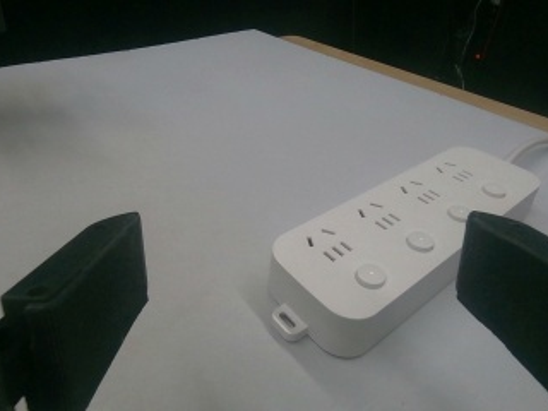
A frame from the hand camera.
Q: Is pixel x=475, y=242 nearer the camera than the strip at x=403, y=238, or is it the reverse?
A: pixel x=475, y=242
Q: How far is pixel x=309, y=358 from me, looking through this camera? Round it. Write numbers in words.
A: eighteen centimetres
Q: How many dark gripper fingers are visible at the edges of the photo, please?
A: Two
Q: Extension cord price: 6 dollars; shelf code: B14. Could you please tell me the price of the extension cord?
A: The extension cord costs 6 dollars.
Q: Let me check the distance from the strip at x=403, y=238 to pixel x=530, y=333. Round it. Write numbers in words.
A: thirteen centimetres
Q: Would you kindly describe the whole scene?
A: A white power strip with sockets and round buttons lies on a pale tabletop, with its cord leading off to the right. Two dark gripper fingers reach in from the left and right edges. The background is dark, with a small red light near the top right.
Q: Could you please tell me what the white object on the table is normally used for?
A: Supplying power to several plugs
